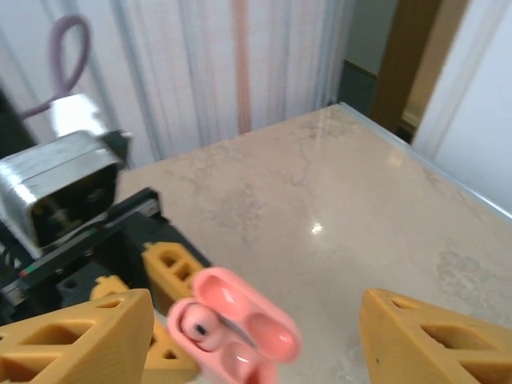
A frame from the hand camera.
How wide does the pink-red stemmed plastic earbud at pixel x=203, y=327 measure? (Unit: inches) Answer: It measures about 0.6 in.
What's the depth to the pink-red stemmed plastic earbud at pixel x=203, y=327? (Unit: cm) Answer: 14.6 cm from the camera.
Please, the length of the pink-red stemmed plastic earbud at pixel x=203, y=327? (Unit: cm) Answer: Best guess, 2.2 cm.
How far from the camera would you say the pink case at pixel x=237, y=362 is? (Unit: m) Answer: Looks like 0.147 m.
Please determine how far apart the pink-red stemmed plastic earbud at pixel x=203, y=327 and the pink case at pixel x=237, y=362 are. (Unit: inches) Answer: Just about 0.9 in.
